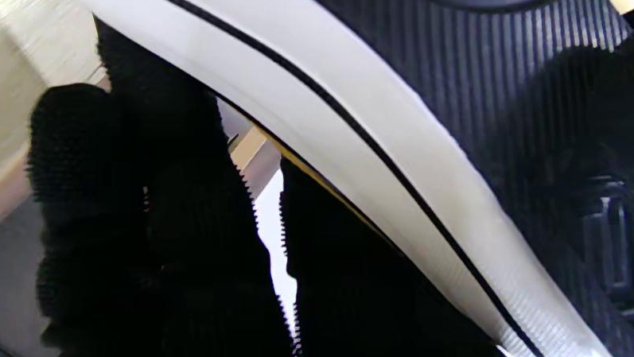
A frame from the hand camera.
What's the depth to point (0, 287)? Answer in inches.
16.7 inches
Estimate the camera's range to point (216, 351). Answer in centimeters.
8.6 centimeters
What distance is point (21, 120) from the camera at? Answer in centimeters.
37.5 centimeters
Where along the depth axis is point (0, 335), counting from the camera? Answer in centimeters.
41.4 centimeters
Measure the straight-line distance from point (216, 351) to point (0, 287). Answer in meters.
0.444 meters
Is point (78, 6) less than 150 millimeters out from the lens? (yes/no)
no
